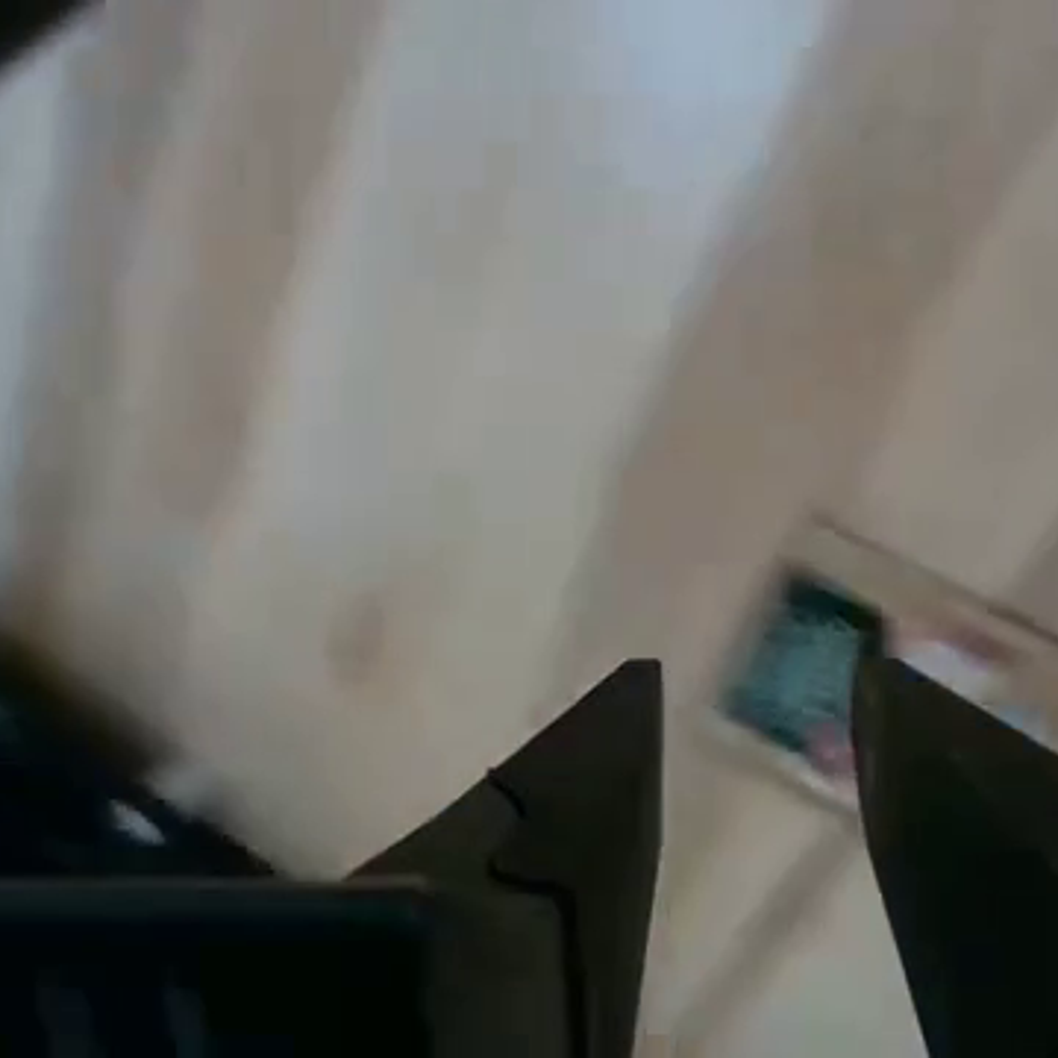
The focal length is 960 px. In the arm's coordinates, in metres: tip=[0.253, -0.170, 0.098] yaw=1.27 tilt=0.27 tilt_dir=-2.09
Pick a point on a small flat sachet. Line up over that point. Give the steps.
Small flat sachet: at (794, 665)
Spot straight below the gripper: (854, 485)
Offset right in the picture ~ -0.013 m
Offset up in the picture ~ -0.047 m
Picture right, in the arm's axes = (cos(yaw), sin(yaw)) = (cos(1.27), sin(1.27)) = (0.296, 0.955)
Picture up, in the arm's axes = (-sin(yaw), cos(yaw)) = (-0.955, 0.296)
Move = offset right * picture right + offset up * picture up = -0.013 * (0.296, 0.955) + (-0.047) * (-0.955, 0.296) = (0.041, -0.026) m
New position = tip + move = (0.253, -0.170) + (0.041, -0.026) = (0.294, -0.196) m
Length of the move = sqrt(0.041**2 + (-0.026)**2) = 0.049 m
Lined up before moving (within 0.02 m)? 0.049 >= 0.02, so no
